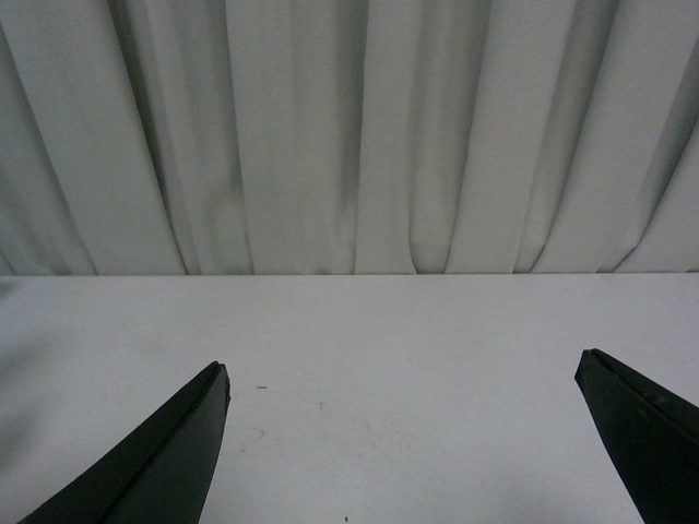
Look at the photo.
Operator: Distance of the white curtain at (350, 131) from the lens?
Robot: The depth is 0.496m.
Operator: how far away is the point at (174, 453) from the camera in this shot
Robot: I'd say 0.075m.
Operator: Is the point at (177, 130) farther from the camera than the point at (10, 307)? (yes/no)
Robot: No.
